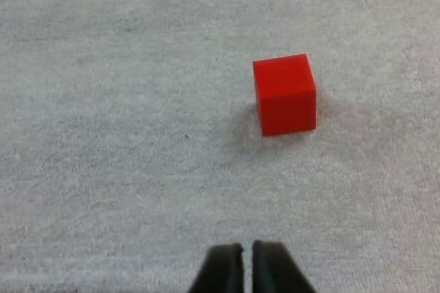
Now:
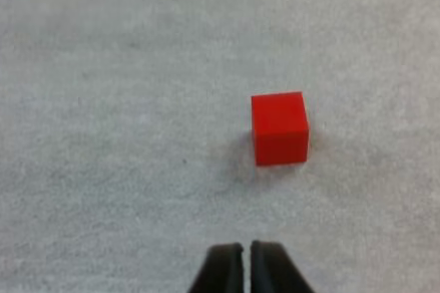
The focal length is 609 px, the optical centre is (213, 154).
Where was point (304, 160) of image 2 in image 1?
[313, 127]
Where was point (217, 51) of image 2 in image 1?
[217, 29]
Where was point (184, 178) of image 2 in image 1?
[187, 152]
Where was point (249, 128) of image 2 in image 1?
[253, 100]
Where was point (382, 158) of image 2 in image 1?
[397, 119]
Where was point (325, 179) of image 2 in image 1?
[337, 144]
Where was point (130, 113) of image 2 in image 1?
[128, 94]
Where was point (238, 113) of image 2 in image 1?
[241, 87]
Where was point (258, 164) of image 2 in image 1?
[264, 134]
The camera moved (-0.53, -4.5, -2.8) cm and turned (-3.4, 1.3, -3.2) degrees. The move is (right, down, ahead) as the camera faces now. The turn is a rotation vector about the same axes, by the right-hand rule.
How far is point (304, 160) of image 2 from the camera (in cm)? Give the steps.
Same point in image 1: (313, 127)
Lens distortion: small
With the camera's turn undone = (313, 127) rotated by (3.4, -1.3, 3.2) degrees = (302, 96)
Shift in y = 96 - 160 = -64 px
Pixels from centre = 96 - 154 = -58 px
Depth = (focal length × move down - pixels from centre × move ahead) / shift = (609 × (-4.5) - (-58) × (-2.8)) / (-64) = (-2740.5 - 162.4) / (-64) = -2902.9 / (-64) = 45.4 cm
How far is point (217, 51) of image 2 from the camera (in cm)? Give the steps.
Same point in image 1: (217, 29)
Lens distortion: small
With the camera's turn undone = (217, 29) rotated by (3.4, -1.3, 3.2) degrees = (211, -9)
Shift in y = -9 - 51 = -60 px
Pixels from centre = -9 - 154 = -163 px
Depth = (focal length × move down - pixels from centre × move ahead) / shift = (609 × (-4.5) - (-163) × (-2.8)) / (-60) = (-2740.5 - 456.4) / (-60) = -3196.9 / (-60) = 53.3 cm
